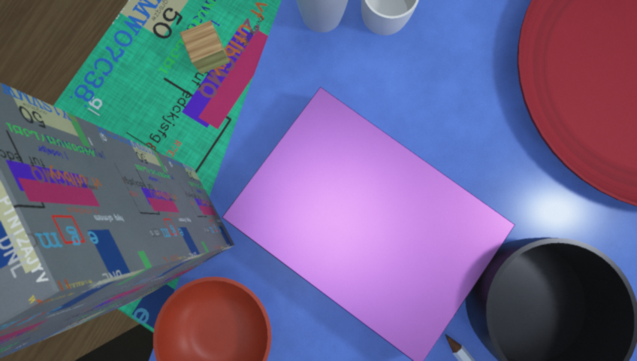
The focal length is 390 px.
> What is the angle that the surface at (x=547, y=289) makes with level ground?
0 degrees
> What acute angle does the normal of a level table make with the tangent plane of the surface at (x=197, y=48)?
90 degrees
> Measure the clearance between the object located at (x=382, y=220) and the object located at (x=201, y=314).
0.03 meters
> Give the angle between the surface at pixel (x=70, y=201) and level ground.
90 degrees
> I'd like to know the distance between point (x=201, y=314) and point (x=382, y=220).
0.17 meters
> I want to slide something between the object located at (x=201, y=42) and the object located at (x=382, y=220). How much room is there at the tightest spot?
0.09 meters
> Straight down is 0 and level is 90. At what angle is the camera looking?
6 degrees
